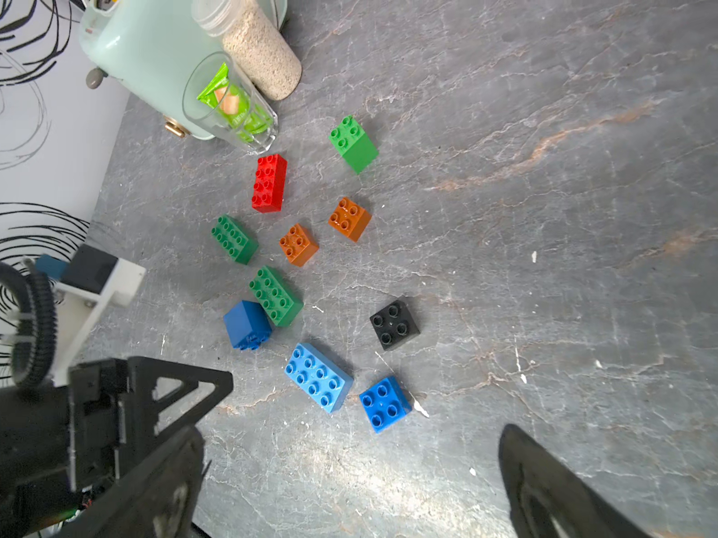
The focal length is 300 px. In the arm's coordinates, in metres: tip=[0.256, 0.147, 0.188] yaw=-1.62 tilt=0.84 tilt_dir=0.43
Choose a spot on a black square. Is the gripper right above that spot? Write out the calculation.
Black square: at (394, 326)
Where the gripper would land: (452, 387)
Offset right in the image ≈ -0.042 m
Offset up in the image ≈ 0.047 m
Image right, in the arm's axes = (cos(yaw), sin(yaw)) = (cos(-1.62), sin(-1.62)) = (-0.049, -0.999)
Image up, in the arm's axes = (-sin(yaw), cos(yaw)) = (0.999, -0.049)
Move = offset right × image right + offset up × image up = -0.042 × (-0.049, -0.999) + 0.047 × (0.999, -0.049) = (0.049, 0.040) m
Goal = tip + move = (0.256, 0.147) + (0.049, 0.040) = (0.305, 0.187) m
Distance to move = √(0.049² + 0.040²) = 0.063 m
Lined up (within 0.02 m)? 0.063 ≥ 0.02, so no
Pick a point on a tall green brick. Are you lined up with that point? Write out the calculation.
Tall green brick: at (235, 241)
Where the gripper would land: (452, 387)
Offset right in the image ≈ -0.240 m
Offset up in the image ≈ 0.146 m
Image right, in the arm's axes = (cos(yaw), sin(yaw)) = (cos(-1.62), sin(-1.62)) = (-0.049, -0.999)
Image up, in the arm's axes = (-sin(yaw), cos(yaw)) = (0.999, -0.049)
Move = offset right × image right + offset up × image up = -0.240 × (-0.049, -0.999) + 0.146 × (0.999, -0.049) = (0.158, 0.233) m
Goal = tip + move = (0.256, 0.147) + (0.158, 0.233) = (0.414, 0.380) m
Distance to move = √(0.158² + 0.233²) = 0.282 m
Lined up (within 0.02 m)? 0.282 ≥ 0.02, so no
